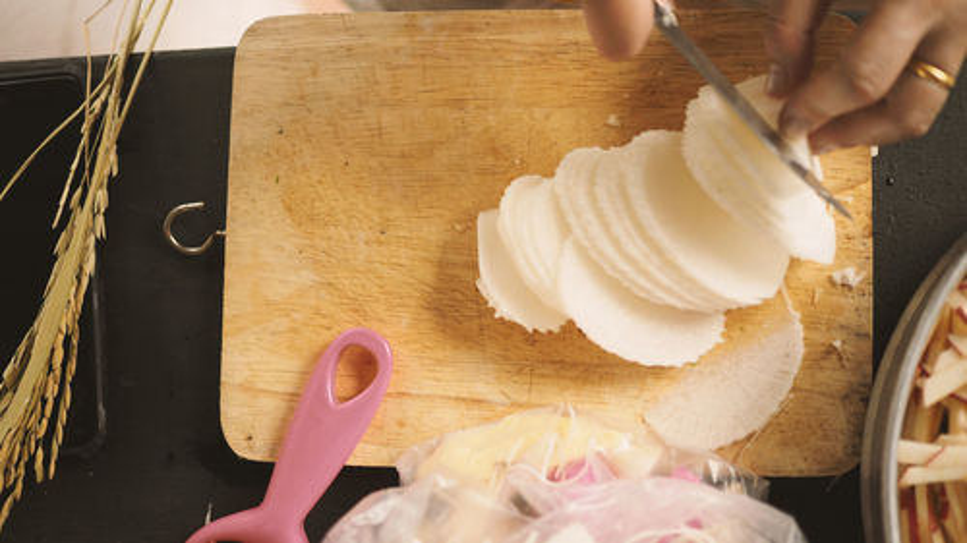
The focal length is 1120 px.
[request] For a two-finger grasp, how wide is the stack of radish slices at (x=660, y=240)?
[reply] 150 mm.
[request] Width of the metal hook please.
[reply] 26 mm.
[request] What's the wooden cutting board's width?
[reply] 300 mm.
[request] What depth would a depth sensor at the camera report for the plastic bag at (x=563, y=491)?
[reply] 492 mm.
